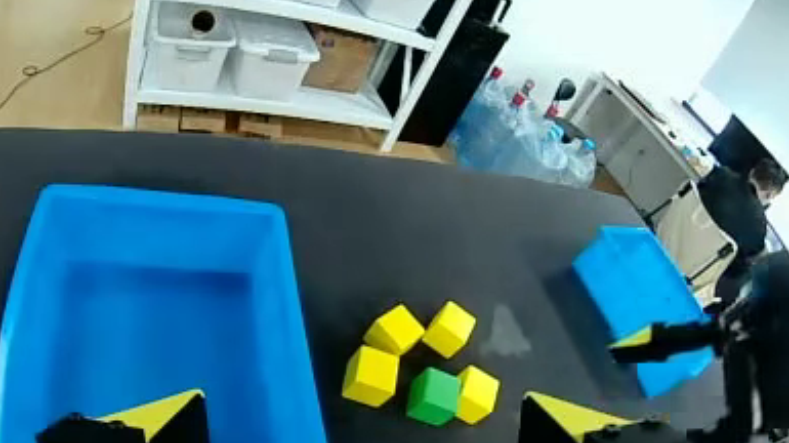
### From where this photo was taken, how far away is the yellow cube at (371,370)? Answer in a sentence.
In camera coordinates, the yellow cube at (371,370) has a depth of 290 millimetres.

### In the real world, how wide is the yellow cube at (371,370)? Answer in a sentence.
The span of the yellow cube at (371,370) from edge to edge is 37 millimetres.

